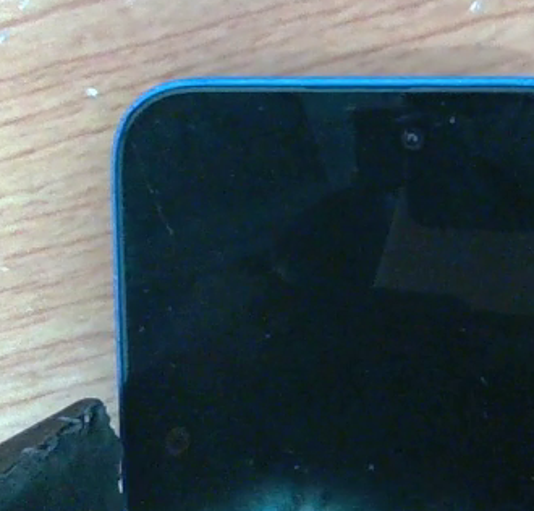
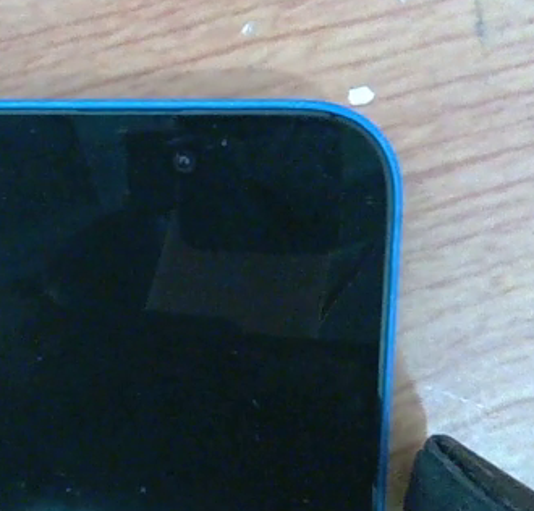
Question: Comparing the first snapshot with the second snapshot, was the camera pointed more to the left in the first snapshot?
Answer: yes

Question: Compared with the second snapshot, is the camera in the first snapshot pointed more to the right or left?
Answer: left

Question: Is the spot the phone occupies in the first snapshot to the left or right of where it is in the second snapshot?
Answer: right

